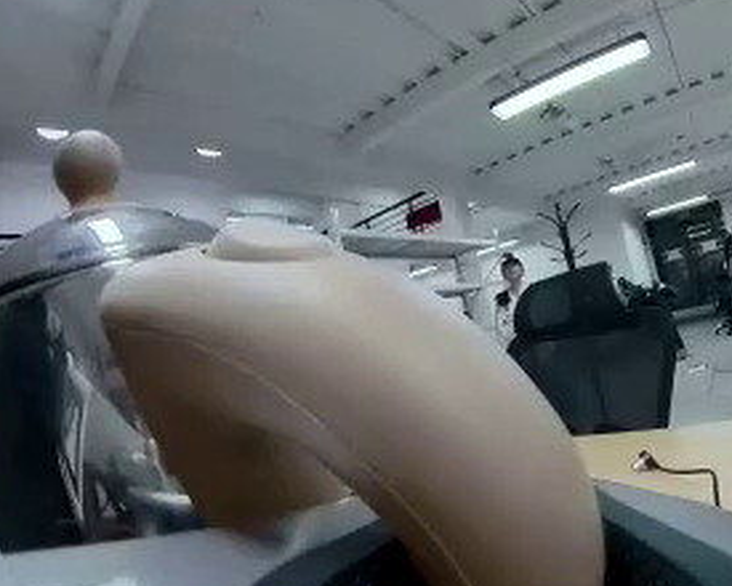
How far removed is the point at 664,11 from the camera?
173.8 cm

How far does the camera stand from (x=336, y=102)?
2829 mm

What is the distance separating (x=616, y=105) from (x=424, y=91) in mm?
1849

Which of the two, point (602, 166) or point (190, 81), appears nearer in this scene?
point (190, 81)

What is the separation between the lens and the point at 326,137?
10.849 ft

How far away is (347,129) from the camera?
3.210 m

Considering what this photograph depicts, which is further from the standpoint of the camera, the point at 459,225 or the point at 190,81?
the point at 459,225

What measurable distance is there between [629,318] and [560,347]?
0.641 ft

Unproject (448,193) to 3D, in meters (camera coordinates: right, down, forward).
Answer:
(0.812, -1.044, 4.087)

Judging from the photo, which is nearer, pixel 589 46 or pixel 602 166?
pixel 589 46

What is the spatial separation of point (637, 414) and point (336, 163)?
3.193 metres

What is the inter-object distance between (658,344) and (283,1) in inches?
88.05

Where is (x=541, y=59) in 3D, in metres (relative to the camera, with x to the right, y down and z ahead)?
(1.094, -1.648, 2.371)

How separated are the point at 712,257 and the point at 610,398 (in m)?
4.294

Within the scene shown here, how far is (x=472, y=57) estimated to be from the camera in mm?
2310

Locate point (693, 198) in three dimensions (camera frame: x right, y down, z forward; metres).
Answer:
(3.661, -1.166, 3.506)

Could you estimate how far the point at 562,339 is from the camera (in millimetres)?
876

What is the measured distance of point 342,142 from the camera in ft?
10.890

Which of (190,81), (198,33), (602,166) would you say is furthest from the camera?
(602,166)

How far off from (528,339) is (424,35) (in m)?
2.045

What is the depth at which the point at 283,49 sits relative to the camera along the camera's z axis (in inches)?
87.71

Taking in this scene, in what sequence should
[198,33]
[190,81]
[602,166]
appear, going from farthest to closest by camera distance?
[602,166] → [190,81] → [198,33]

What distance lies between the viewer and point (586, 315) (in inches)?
31.81
